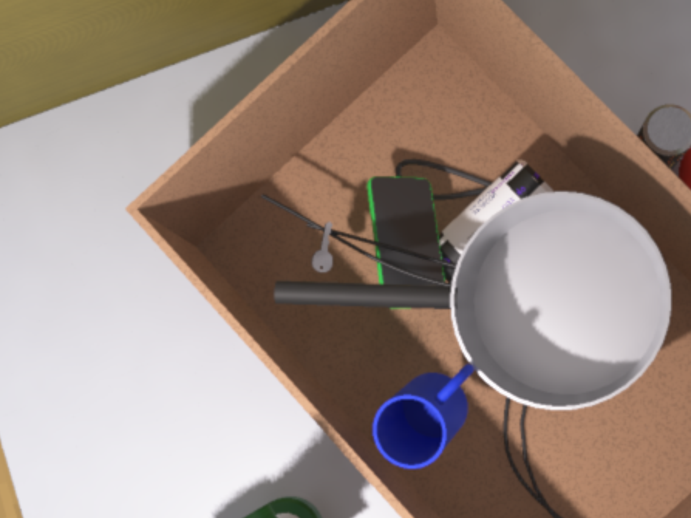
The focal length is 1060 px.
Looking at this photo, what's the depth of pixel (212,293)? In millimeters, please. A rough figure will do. 1022 mm
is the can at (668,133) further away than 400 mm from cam yes
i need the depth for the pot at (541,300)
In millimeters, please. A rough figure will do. 1081 mm
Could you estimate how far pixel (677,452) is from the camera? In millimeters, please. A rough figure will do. 1148 mm
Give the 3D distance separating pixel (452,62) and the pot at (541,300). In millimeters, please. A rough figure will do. 326 mm
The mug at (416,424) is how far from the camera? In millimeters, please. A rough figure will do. 1041 mm
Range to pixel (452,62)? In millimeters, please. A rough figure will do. 1248 mm
